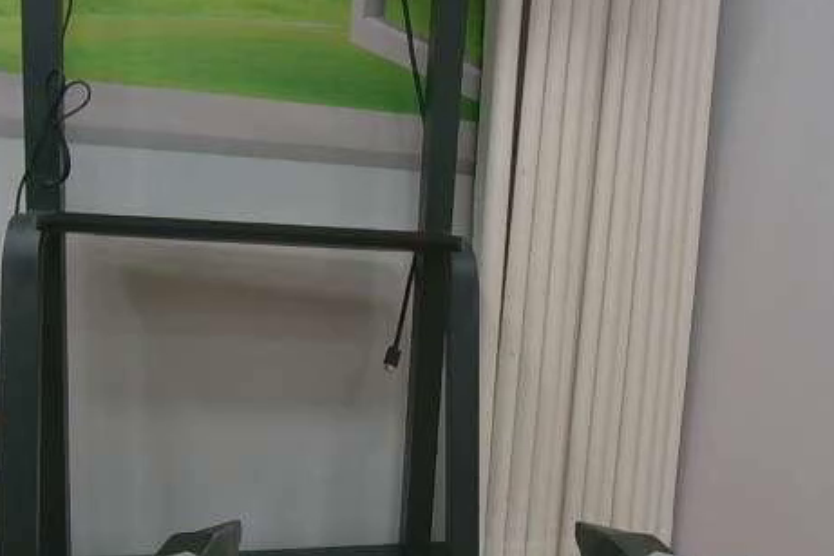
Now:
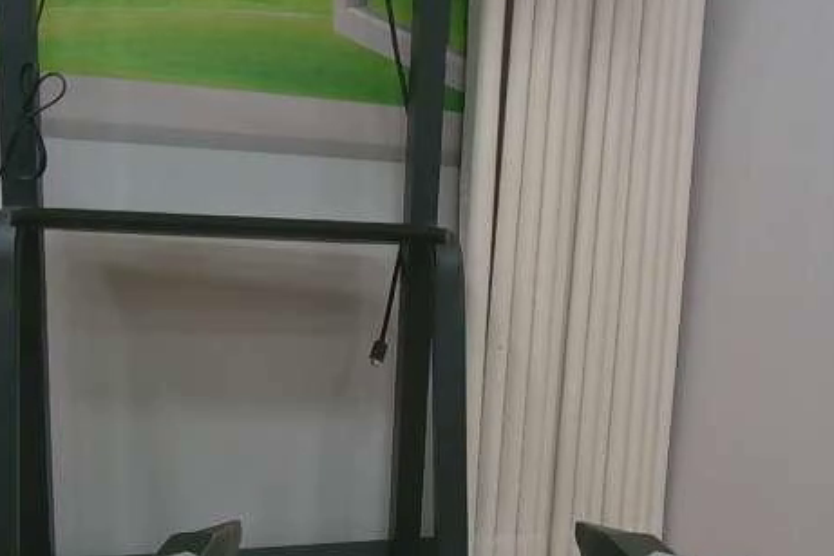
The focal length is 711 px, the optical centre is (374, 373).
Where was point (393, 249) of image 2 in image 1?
[408, 256]
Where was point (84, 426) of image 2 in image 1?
[100, 427]
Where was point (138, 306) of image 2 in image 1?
[155, 310]
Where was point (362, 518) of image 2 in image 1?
[374, 522]
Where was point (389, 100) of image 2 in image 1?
[405, 109]
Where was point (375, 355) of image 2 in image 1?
[389, 361]
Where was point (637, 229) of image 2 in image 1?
[650, 238]
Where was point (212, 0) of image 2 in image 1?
[233, 10]
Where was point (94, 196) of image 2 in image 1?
[115, 201]
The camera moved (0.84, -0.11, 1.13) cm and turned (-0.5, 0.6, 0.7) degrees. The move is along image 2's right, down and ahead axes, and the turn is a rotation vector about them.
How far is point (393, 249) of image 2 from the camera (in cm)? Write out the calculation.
In image 1: (408, 256)
Lens distortion: small
Corrected for the turn = (408, 256) rotated by (0.5, -0.6, -0.7) degrees = (399, 249)
Parallax in x = 399 - 393 = 6 px, too small to triangulate
Depth by eye ~ 112.7 cm
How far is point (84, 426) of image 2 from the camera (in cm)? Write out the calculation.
In image 1: (100, 427)
Lens distortion: small
Corrected for the turn = (100, 427) rotated by (0.5, -0.6, -0.7) degrees = (92, 424)
Parallax in x = 92 - 84 = 8 px, too small to triangulate
Depth by eye ~ 103.5 cm
